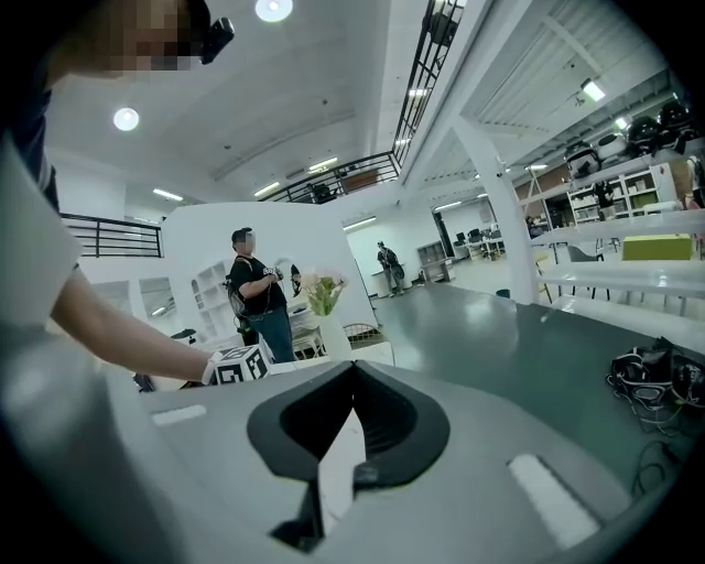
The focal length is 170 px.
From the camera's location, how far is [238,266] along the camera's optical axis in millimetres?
1365

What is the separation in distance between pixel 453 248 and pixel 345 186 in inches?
184.60

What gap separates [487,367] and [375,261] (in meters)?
4.077

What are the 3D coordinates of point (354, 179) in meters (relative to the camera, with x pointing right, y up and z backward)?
(-0.026, 2.526, -3.805)

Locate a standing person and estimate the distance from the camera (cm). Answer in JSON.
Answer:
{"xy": [258, 291], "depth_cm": 133.7}

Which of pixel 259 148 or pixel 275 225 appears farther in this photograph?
pixel 259 148

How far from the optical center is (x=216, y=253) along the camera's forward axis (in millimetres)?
2342

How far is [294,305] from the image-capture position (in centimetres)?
230.1

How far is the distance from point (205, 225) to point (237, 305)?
2.189 m

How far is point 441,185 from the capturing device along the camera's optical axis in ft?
11.969

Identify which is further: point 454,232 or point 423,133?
point 454,232

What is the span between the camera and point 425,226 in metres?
4.803

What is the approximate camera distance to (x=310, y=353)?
7.848ft

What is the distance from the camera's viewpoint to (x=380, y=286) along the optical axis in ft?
15.471

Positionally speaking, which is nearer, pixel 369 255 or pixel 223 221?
pixel 223 221

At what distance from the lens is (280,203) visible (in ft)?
7.615

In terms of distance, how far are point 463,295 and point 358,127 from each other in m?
6.144

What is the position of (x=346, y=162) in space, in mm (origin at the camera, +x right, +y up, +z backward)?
(-384, 5146, -6425)
